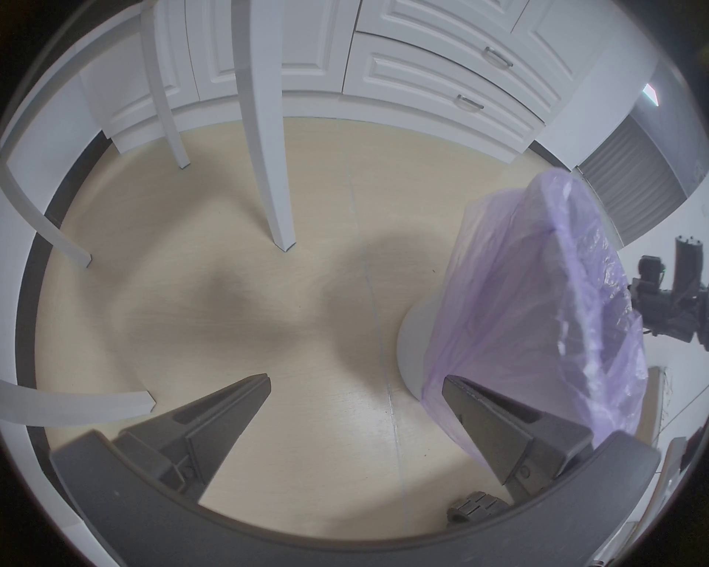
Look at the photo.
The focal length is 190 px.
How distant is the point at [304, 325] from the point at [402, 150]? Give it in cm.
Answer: Roughly 51.8 cm.
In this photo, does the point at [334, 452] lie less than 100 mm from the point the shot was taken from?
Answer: No.
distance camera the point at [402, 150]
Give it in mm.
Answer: That's 461 mm.
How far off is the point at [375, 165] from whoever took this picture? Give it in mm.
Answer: I'd say 411 mm.
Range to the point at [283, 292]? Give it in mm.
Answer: Looks like 267 mm.
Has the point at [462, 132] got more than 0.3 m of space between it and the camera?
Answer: Yes.
